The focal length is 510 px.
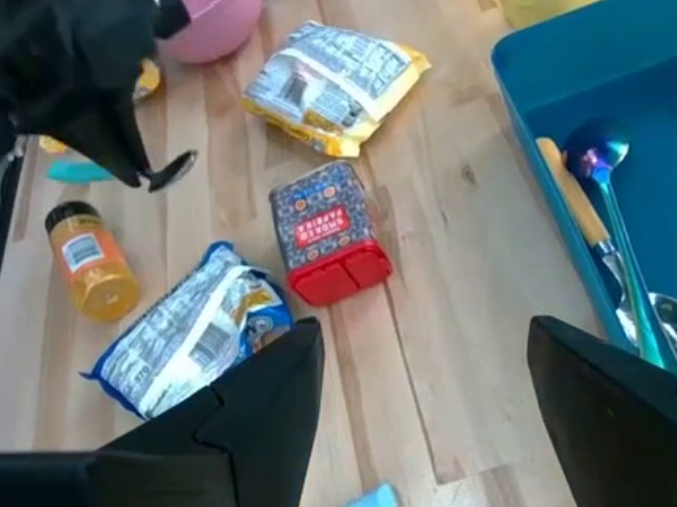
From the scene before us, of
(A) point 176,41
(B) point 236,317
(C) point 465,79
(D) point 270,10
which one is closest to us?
(B) point 236,317

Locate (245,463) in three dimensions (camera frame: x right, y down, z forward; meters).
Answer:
(-0.011, 0.026, 0.064)

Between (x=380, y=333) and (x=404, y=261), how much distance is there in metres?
0.06

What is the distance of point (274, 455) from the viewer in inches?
2.93

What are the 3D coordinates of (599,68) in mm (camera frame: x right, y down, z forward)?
(194, -138, 366)

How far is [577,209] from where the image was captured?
31.8cm

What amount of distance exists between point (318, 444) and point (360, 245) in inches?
5.01

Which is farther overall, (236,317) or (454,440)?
(236,317)

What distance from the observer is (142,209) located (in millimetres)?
491

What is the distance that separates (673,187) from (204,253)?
33.4cm

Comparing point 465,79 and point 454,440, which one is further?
point 465,79

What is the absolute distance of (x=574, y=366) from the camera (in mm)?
88

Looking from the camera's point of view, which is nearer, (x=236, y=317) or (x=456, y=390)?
(x=456, y=390)

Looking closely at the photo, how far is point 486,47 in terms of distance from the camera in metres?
0.43

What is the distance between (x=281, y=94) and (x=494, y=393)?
28.9 centimetres

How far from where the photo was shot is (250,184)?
455mm

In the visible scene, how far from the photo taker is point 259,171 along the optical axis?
1.503 feet

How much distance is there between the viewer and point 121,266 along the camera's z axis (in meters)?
0.42

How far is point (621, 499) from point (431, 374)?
245mm

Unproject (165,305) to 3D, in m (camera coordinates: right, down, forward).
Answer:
(-0.122, 0.037, 0.380)

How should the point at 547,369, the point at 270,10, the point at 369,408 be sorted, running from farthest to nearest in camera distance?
the point at 270,10, the point at 369,408, the point at 547,369

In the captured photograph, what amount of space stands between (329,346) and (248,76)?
0.31m

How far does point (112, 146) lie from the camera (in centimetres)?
36.7
